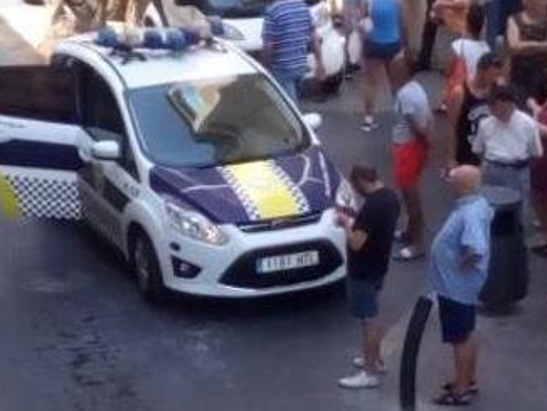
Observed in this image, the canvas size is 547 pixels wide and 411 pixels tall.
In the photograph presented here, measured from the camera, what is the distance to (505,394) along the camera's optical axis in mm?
12320

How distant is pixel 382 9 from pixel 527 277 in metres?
4.44

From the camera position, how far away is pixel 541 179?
566 inches

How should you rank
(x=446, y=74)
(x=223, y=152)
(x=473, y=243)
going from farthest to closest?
(x=446, y=74) > (x=223, y=152) > (x=473, y=243)

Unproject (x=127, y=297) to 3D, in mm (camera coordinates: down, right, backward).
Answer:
(673, -1074, -14086)

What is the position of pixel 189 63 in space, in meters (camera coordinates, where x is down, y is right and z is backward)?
(-1.10, -0.65, -14.76)

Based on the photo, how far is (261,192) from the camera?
13603 mm

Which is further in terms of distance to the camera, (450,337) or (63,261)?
(63,261)

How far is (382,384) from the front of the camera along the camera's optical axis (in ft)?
41.0

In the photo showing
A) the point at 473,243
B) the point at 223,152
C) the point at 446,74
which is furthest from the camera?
the point at 446,74

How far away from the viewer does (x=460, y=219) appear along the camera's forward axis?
38.3 feet

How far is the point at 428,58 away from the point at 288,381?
7.70 m

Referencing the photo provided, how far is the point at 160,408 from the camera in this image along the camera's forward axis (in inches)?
483

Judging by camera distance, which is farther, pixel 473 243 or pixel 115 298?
pixel 115 298

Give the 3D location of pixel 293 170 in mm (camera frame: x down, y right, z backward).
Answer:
(-249, 145, -13871)

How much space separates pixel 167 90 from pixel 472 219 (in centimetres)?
354

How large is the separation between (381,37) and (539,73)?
189cm

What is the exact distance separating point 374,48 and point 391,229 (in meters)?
5.58

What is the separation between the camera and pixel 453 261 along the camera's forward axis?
1172 cm

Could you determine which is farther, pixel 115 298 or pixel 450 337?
pixel 115 298

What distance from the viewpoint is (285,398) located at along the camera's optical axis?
1235 centimetres

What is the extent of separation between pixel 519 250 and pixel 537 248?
1447 millimetres

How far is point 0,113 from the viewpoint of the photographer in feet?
48.5
